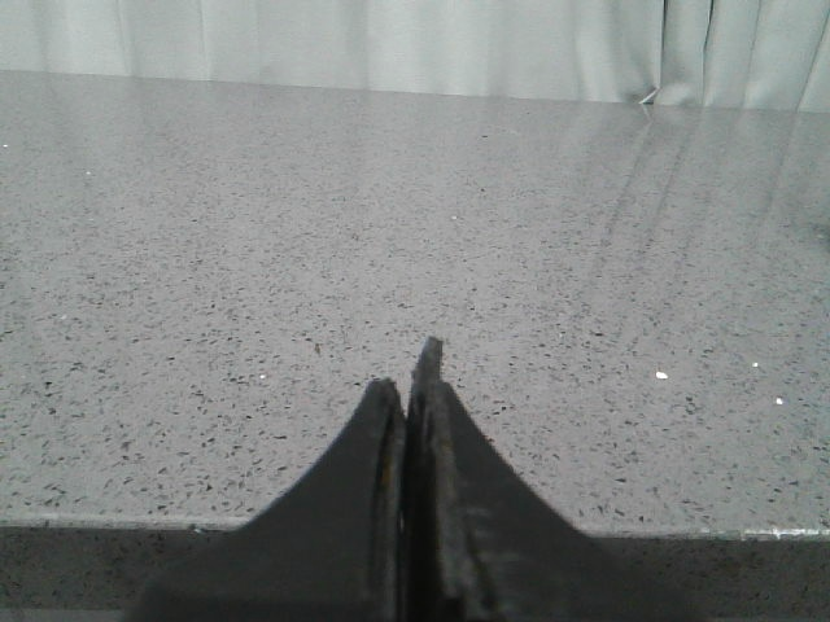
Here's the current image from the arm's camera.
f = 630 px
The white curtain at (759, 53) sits 0.75 m from the camera.
